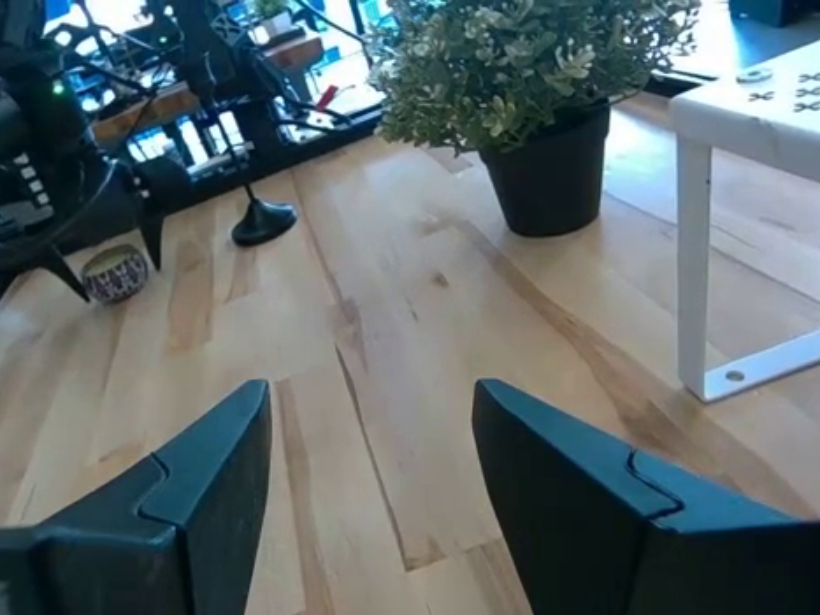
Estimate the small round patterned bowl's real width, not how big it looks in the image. Roughly 5.9 cm.
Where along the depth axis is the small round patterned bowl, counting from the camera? Estimated at 53.6 cm.
